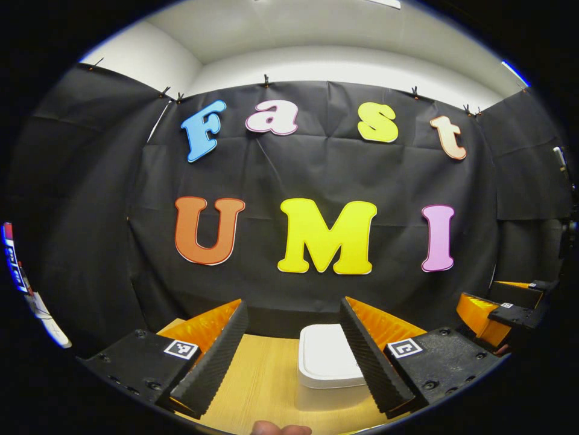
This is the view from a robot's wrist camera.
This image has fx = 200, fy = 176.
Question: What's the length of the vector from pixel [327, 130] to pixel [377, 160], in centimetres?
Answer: 24 cm

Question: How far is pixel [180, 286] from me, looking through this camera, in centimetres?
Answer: 61 cm

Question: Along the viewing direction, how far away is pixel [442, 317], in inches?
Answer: 21 in

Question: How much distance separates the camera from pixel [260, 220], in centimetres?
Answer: 66 cm

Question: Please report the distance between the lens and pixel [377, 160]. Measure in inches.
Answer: 26 in

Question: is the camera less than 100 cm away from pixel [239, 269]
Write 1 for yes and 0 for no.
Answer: 1

